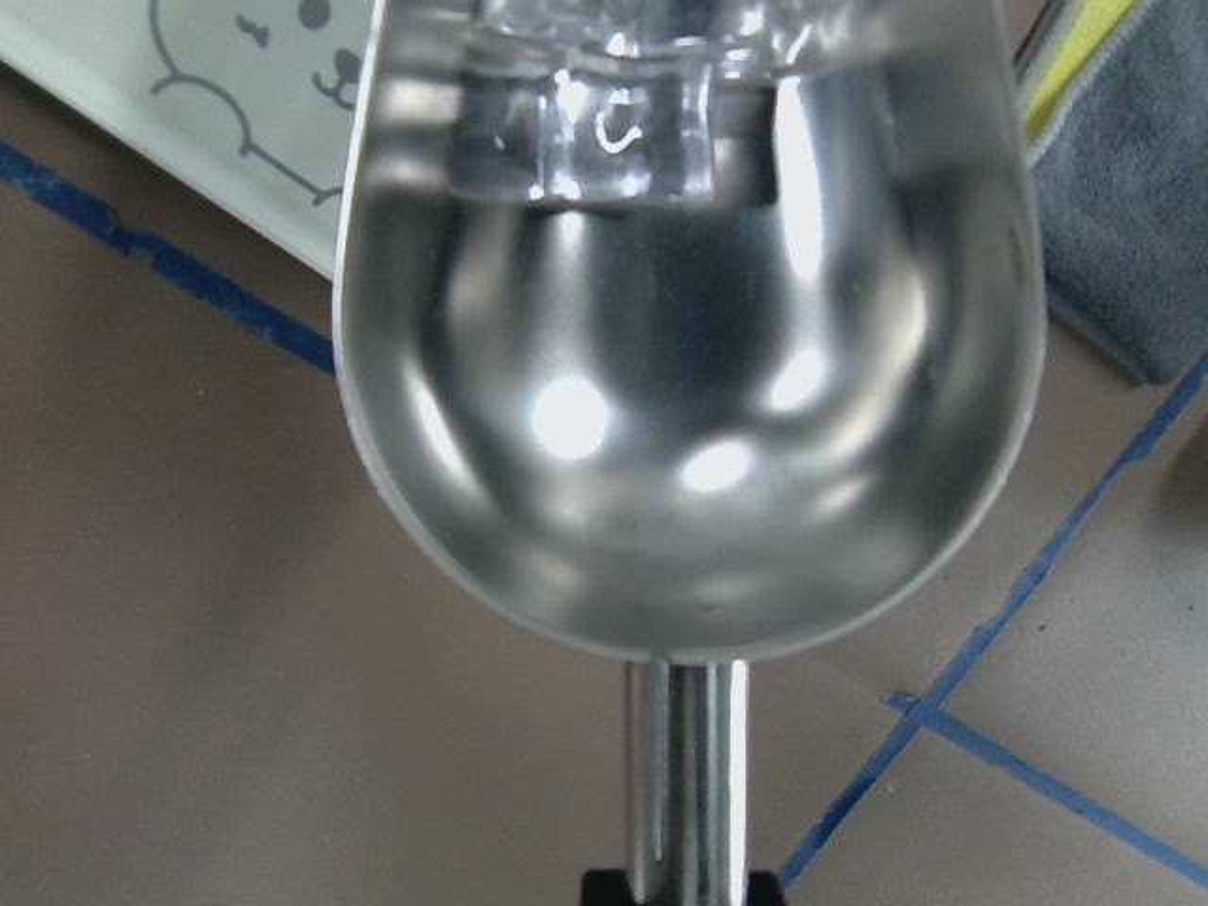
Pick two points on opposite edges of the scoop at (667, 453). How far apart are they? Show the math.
Physical size ≈ 10.2 cm
Endpoints: (361, 453), (1014, 453)
Size in the image = 1014 - 361 = 653 px
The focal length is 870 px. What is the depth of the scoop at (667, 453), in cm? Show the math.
Depth = focal length × physical size / size in the image = 870 × 10.2 / 653 = 13.6 cm
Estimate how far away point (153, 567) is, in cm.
27.9
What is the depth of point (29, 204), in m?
0.240
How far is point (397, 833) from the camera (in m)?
0.330
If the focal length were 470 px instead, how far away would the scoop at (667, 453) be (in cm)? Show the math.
Depth = focal length × physical size / size in the image = 470 × 10.2 / 653 = 7.3 cm
